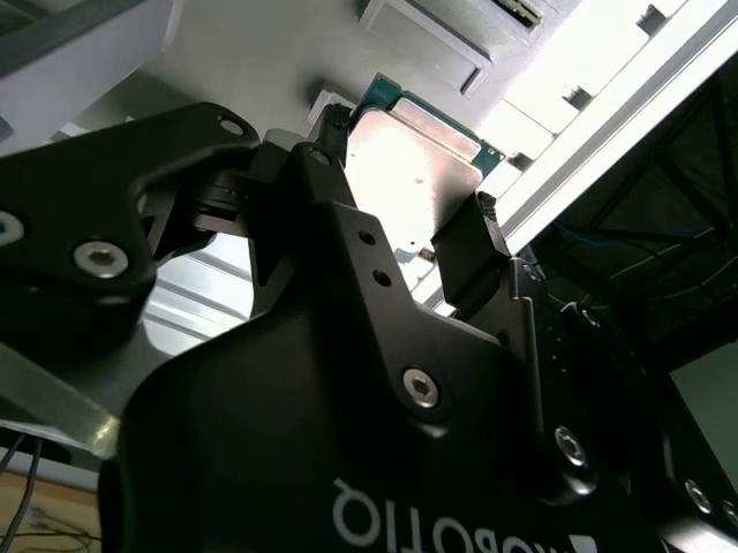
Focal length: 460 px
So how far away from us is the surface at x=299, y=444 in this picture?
approximately 2.4 inches
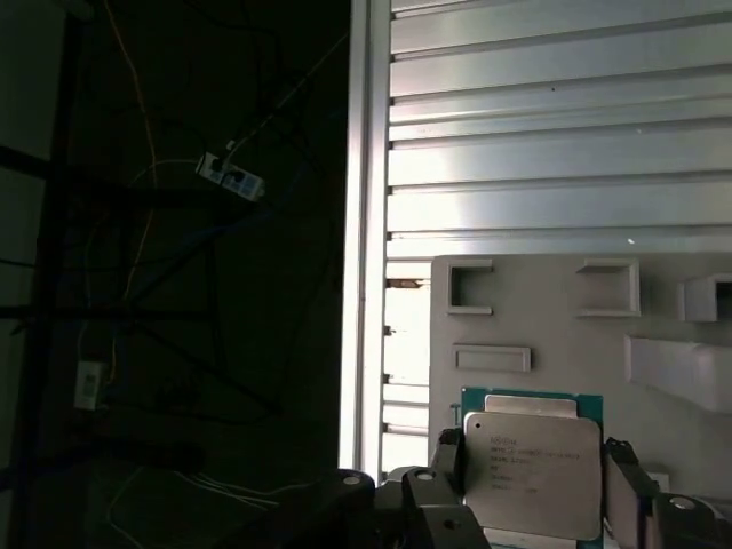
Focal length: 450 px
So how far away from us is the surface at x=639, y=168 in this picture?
approximately 13.2 inches
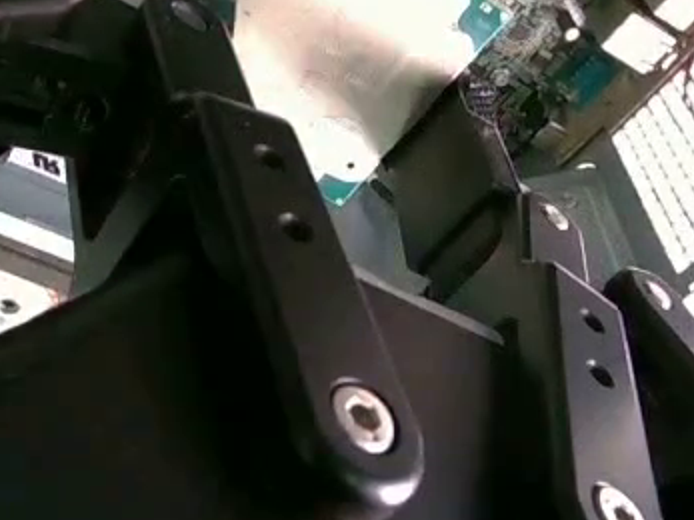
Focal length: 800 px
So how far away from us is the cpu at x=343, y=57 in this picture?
approximately 5.8 inches
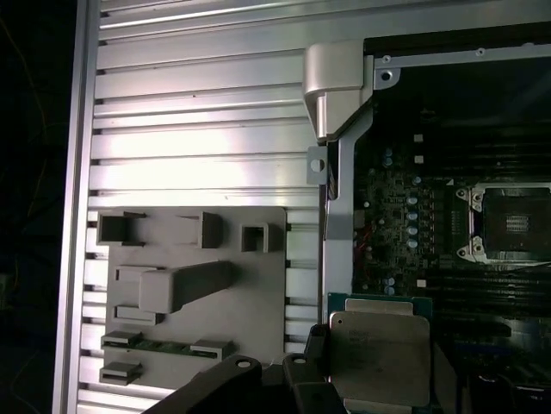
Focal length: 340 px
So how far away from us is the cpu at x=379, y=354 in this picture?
approximately 5.9 inches
